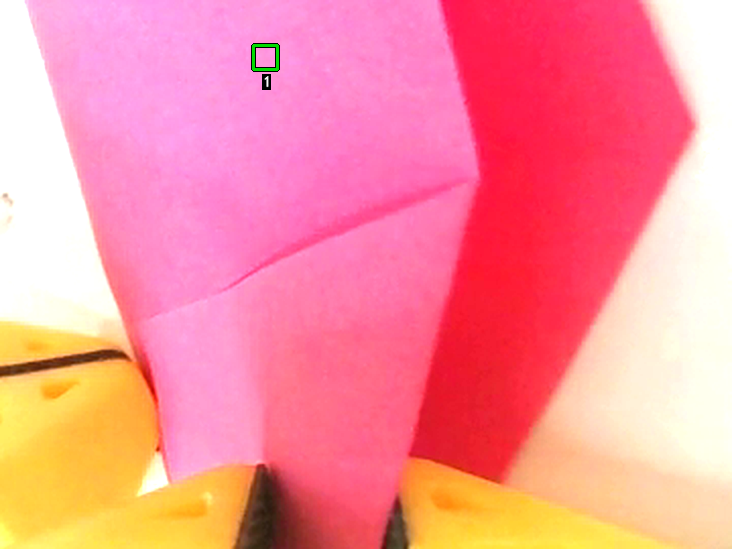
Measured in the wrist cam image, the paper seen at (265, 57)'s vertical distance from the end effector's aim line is 4cm up.
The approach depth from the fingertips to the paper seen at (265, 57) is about 4cm.
